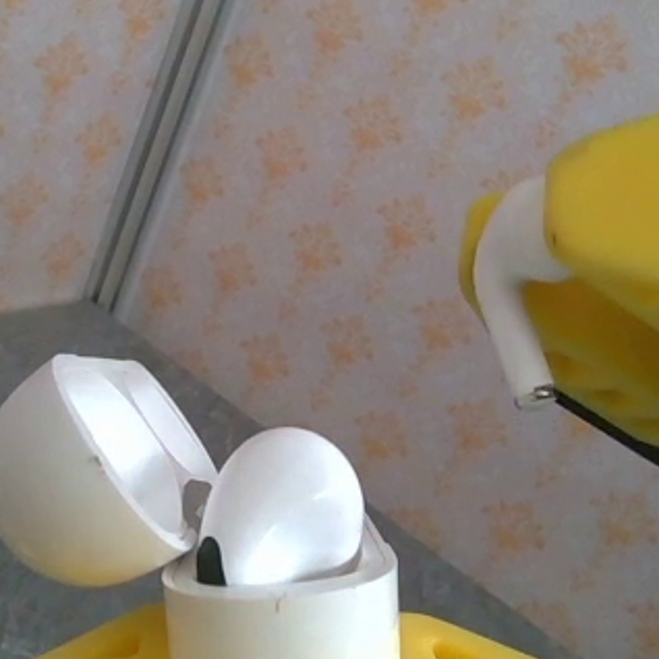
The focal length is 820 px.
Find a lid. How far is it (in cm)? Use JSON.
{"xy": [92, 454], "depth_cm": 6.5}
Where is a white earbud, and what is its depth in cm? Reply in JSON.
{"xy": [284, 510], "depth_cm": 7.1}
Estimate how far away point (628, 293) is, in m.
0.102
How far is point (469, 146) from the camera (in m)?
0.680
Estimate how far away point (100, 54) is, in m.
0.715
